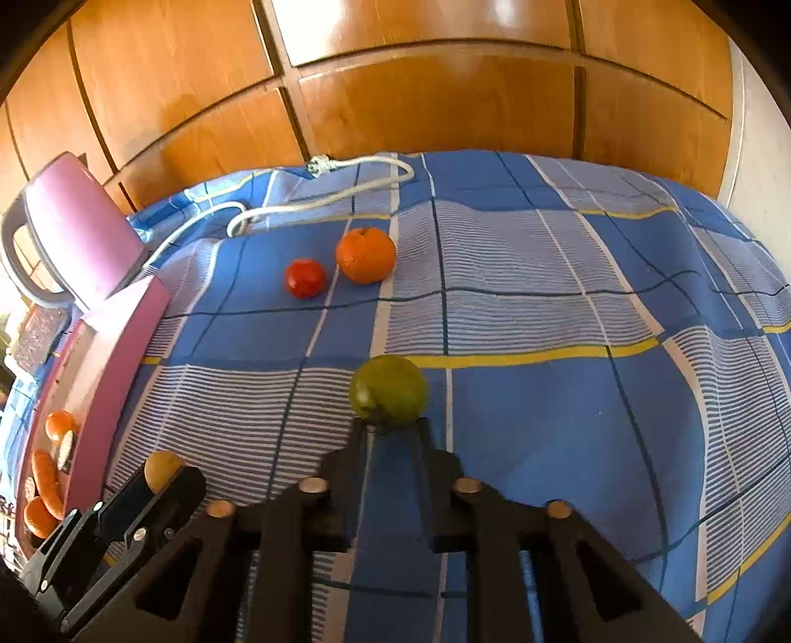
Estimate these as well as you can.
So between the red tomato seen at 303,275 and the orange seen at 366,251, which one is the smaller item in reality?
the red tomato
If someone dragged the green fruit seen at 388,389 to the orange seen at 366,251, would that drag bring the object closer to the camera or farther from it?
farther
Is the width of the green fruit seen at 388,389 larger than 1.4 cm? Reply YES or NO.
YES
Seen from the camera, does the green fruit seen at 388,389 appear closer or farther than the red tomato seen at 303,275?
closer
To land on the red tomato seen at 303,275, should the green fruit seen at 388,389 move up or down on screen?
up
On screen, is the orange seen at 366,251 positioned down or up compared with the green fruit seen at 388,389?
up
